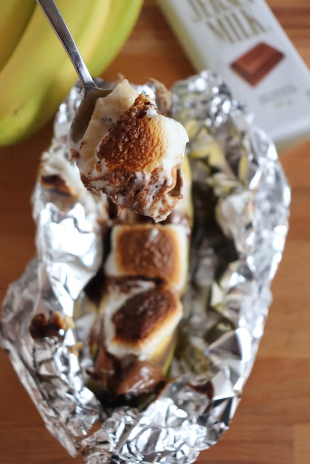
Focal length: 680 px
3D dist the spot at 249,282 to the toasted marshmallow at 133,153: 11.9 cm.
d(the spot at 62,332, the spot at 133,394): 4.6 cm.
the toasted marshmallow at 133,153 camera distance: 25.6 cm.
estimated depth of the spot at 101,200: 35.4 cm.
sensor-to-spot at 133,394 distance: 32.6 cm.
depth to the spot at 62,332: 32.1 cm.
